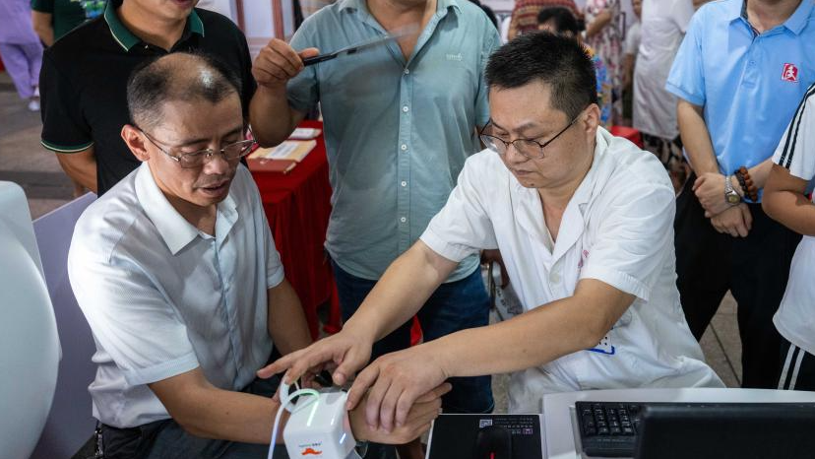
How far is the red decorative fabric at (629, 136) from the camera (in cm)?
364.6
